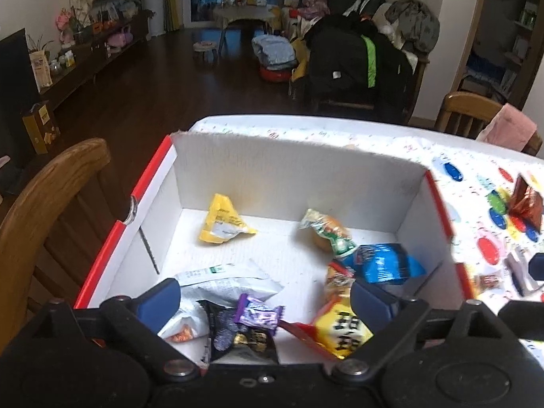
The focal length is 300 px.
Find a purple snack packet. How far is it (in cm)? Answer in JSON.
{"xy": [252, 313], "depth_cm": 23.2}
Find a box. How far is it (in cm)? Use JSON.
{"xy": [41, 125], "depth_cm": 147.4}
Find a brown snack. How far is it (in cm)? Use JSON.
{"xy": [521, 196], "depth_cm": 37.7}
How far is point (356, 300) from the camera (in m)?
0.131
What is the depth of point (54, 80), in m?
1.709
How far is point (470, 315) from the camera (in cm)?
7.7
